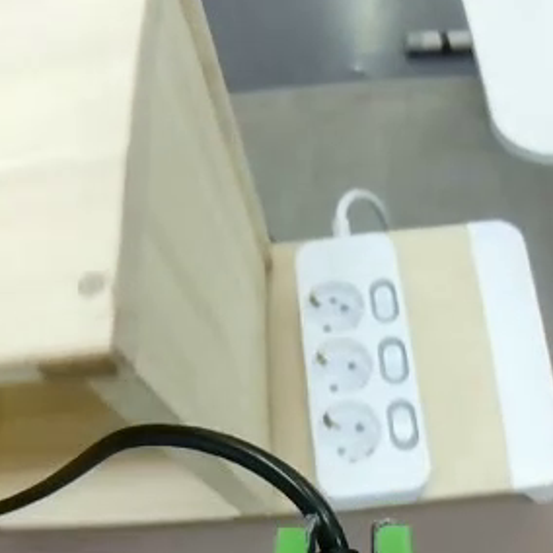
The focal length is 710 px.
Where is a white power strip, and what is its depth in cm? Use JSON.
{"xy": [368, 427], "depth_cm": 42.6}
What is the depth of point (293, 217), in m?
1.687
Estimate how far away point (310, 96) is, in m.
1.827
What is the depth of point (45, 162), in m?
0.201
